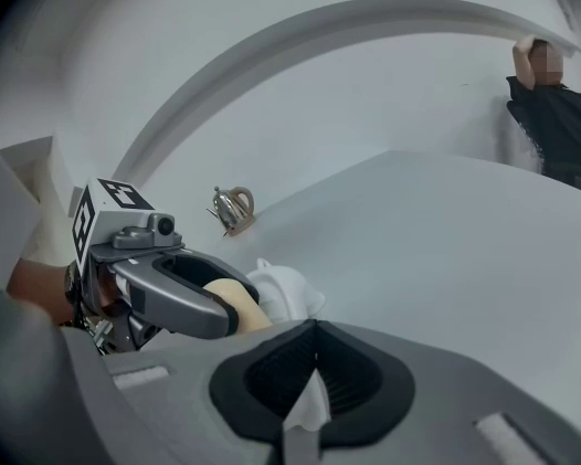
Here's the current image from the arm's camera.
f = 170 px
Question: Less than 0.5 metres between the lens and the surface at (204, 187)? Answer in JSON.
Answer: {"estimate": false}

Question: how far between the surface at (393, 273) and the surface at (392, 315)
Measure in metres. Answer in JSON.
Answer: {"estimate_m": 0.053}

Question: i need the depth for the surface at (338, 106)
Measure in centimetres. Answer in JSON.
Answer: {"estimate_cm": 61.2}

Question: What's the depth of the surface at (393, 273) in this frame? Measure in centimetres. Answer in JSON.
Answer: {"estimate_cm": 16.3}

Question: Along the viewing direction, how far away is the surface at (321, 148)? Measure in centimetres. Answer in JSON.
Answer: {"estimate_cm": 70.6}

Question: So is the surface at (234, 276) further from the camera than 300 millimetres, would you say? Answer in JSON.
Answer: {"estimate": false}

